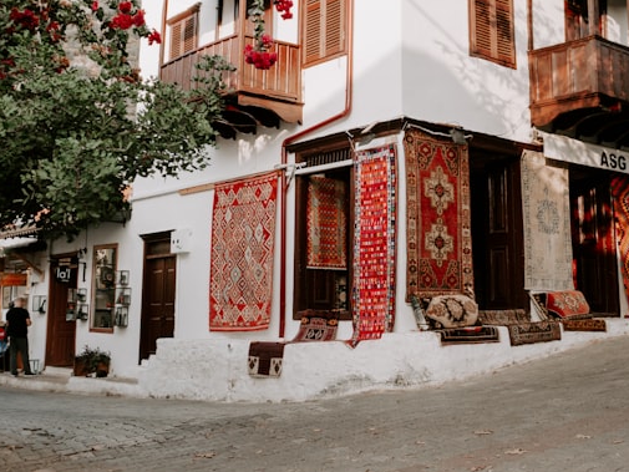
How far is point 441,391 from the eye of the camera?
9.25 m

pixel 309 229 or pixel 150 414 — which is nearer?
pixel 150 414

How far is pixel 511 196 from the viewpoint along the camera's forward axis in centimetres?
1186

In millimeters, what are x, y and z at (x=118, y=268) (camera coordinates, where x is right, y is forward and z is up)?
(-3886, 16169, -625)

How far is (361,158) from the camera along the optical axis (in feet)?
36.1

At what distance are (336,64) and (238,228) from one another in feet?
10.4

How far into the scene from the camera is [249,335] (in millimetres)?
12491

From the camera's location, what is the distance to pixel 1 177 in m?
5.49

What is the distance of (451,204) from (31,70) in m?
6.70

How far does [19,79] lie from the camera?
5665 mm

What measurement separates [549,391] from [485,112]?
15.0ft

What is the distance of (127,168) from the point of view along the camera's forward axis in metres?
5.96

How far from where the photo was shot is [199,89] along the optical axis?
252 inches

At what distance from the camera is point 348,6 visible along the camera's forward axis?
456 inches

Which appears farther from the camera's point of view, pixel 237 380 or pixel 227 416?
pixel 237 380

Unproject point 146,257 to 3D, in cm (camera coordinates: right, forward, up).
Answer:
(-321, 1552, -39)

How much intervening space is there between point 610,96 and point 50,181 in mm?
8856

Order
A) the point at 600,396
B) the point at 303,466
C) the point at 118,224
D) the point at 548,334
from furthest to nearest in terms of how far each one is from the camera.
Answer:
the point at 118,224 → the point at 548,334 → the point at 600,396 → the point at 303,466

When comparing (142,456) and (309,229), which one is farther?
(309,229)

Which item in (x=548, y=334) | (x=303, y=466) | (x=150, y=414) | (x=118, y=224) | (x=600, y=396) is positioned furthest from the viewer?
(x=118, y=224)

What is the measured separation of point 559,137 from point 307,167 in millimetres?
4051

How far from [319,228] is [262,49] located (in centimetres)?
583

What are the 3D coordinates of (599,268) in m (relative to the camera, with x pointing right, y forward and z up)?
(4.94, 13.64, -0.55)
